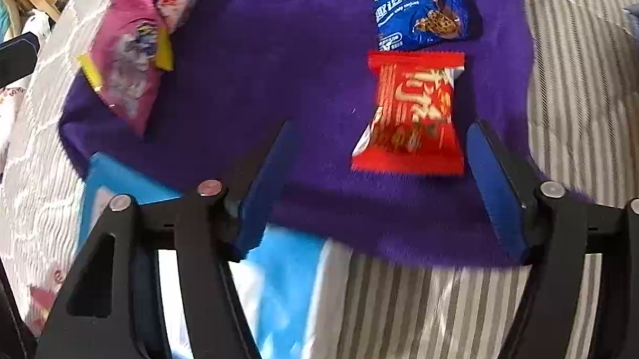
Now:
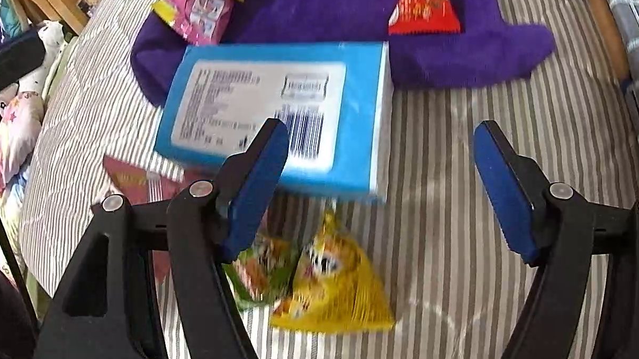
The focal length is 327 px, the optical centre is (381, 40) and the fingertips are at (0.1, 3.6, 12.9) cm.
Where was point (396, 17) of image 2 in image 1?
[367, 143]
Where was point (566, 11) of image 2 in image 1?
[618, 123]
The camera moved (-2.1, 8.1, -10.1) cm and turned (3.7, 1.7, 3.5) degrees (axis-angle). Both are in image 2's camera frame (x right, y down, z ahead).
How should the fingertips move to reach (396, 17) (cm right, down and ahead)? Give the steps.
In image 1: (367, 143)
Lens distortion: small
Without the rotation = (367, 143) rotated by (-3.7, -1.7, -3.5) degrees = (364, 168)
Shift in y = 168 - 17 = 151 px
Pixels from centre = 168 - 40 = 128 px
Depth = (focal length · move down - pixels from centre · move ahead) / shift = (327 · 8.1 - 128 · (-10.1)) / 151 = (2648.7 - (-1292.8)) / 151 = 3941.5 / 151 = 26.1 cm
Right of the camera = (x - centre x) · depth / focal length = (396 - 381) · 26.1 / 327 = 1.2 cm
Down from the camera = (y - centre y) · depth / focal length = (17 - 40) · 26.1 / 327 = -1.8 cm
Offset = (right, down, depth) - fingertips = (1.2, -1.8, 26.1) - (0.1, 3.6, 12.9) = (1.1, -5.4, 13.2) cm
Would the fingertips close on that exact spot? no
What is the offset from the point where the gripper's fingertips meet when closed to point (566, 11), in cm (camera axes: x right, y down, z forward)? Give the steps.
In image 1: (618, 123)
Lens distortion: too large to triangulate
Depth by eye ≈ 26.6 cm
Right of the camera ≈ 17.0 cm
Down from the camera ≈ -2.6 cm
Offset = (right, down, depth) - fingertips = (17.0, -2.6, 26.6) - (0.1, 3.6, 12.9) = (16.9, -6.2, 13.7) cm
Would the fingertips close on that exact spot? no
